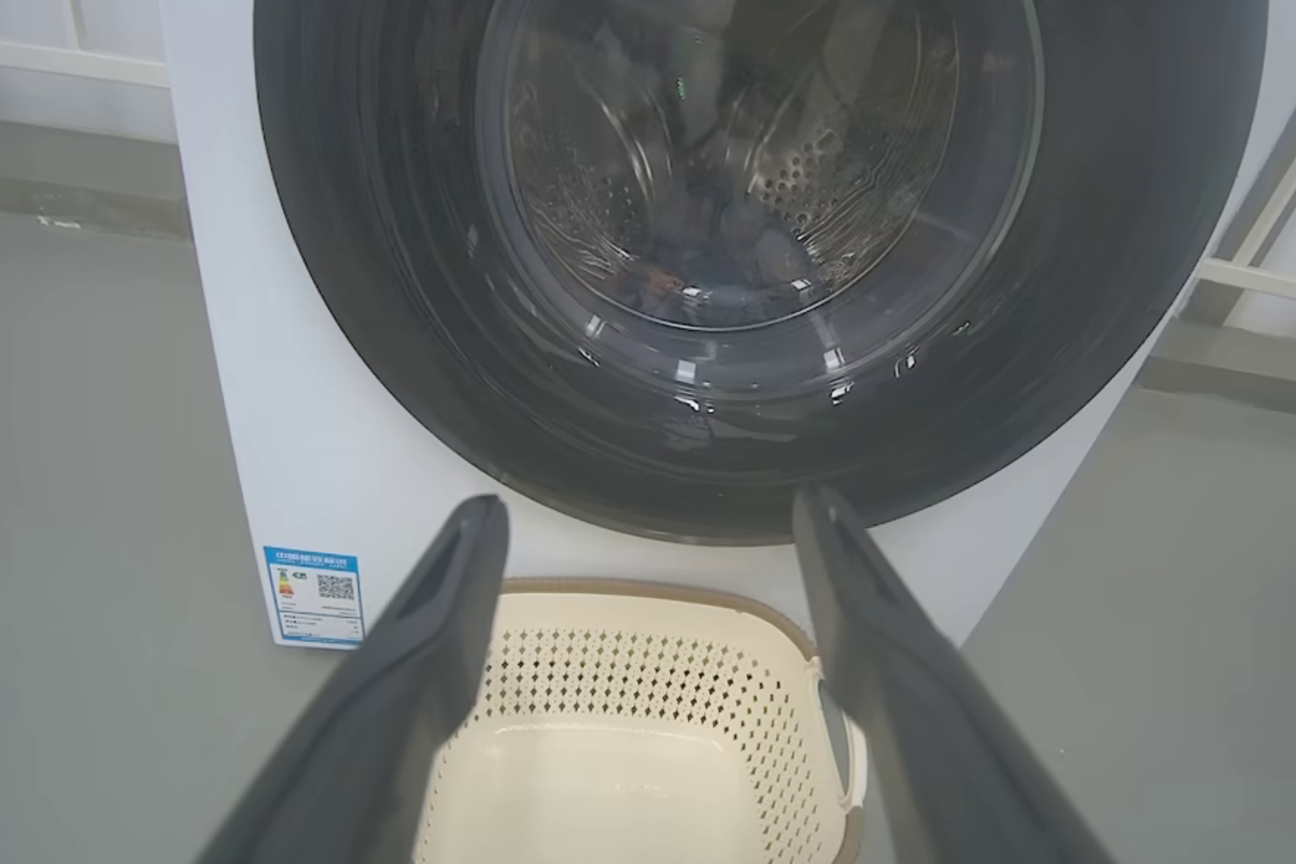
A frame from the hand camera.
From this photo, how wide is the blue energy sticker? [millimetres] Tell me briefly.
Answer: The blue energy sticker has a width of 66 mm.
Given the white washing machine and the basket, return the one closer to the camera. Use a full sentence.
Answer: Measured from the camera, the closer of the white washing machine and the basket is the white washing machine.
